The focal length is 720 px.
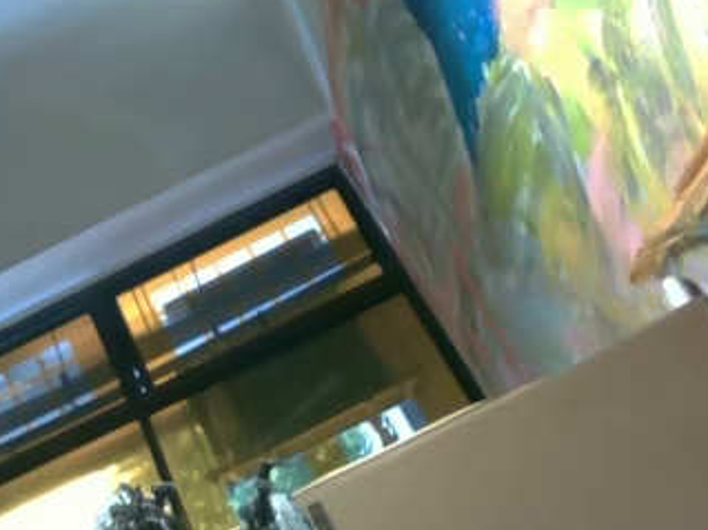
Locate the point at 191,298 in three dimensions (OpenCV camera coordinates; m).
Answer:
(-0.779, 0.160, 3.380)

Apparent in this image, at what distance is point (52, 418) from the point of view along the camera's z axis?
10.252ft

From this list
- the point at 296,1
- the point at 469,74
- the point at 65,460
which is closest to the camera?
the point at 469,74

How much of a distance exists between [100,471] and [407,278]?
1604 mm

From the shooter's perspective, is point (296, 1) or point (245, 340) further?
point (245, 340)

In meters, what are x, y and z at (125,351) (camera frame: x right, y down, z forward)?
(-1.073, 0.408, 3.258)

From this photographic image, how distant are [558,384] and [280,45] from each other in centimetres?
222.6

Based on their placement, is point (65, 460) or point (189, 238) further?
point (189, 238)

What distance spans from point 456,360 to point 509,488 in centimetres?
225.6

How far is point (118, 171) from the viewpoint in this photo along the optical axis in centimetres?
296.5

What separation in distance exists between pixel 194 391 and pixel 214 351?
20.3 cm

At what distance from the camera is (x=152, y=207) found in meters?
3.089

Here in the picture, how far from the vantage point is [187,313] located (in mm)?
3346

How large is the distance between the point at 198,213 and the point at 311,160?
1.930 ft

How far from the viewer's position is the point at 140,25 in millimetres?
2579

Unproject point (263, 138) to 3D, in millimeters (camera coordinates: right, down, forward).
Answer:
(-408, -558, 3160)

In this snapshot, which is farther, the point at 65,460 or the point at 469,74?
the point at 65,460

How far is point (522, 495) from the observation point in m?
0.963

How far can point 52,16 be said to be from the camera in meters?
2.381

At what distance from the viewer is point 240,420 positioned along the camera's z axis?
3.167m

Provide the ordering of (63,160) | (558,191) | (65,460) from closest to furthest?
1. (558,191)
2. (63,160)
3. (65,460)

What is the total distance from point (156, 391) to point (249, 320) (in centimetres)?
53.8

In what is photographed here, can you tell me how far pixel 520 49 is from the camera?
136.7cm
